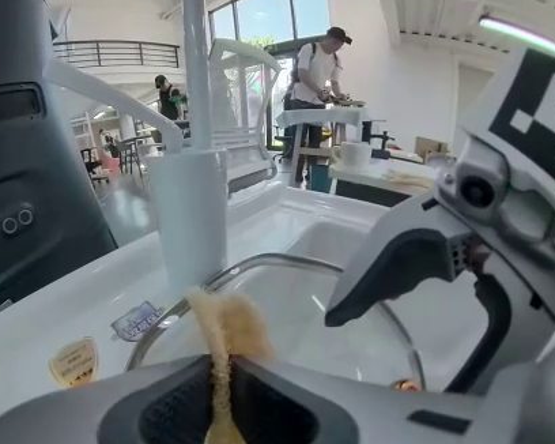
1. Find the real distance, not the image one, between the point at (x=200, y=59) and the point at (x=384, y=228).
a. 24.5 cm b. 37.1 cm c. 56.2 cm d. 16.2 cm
d.
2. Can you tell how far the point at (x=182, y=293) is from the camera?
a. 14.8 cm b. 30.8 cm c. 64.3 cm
a.
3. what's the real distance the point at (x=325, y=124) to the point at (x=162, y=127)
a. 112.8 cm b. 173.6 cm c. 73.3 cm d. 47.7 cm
b.
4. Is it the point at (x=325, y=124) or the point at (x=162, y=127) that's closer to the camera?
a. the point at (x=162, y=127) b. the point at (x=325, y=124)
a.
